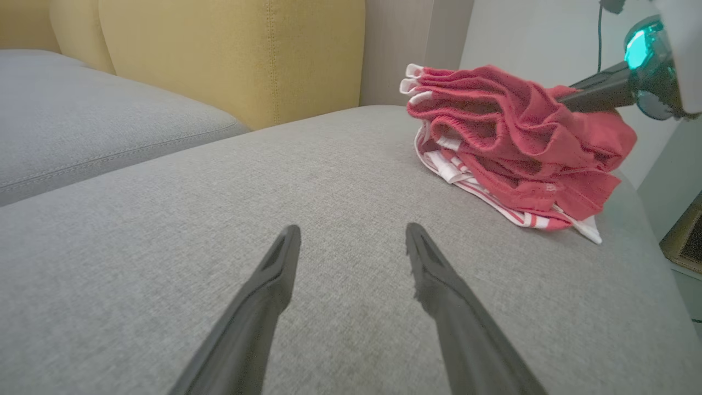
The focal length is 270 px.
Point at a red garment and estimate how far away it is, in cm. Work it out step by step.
Location: (510, 137)
Edge pixels: (493, 207), (526, 80)
Apparent span = √((526 − 493)² + (207 − 80)²) = 131 px
Actual span ≈ 9.9 cm
Depth = focal length × actual span / apparent span = 270 × 9.9 / 131 = 20.4 cm
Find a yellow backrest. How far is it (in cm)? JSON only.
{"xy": [230, 50], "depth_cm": 54.0}
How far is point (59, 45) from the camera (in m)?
1.66
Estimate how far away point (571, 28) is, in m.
0.59
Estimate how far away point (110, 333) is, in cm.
10.9
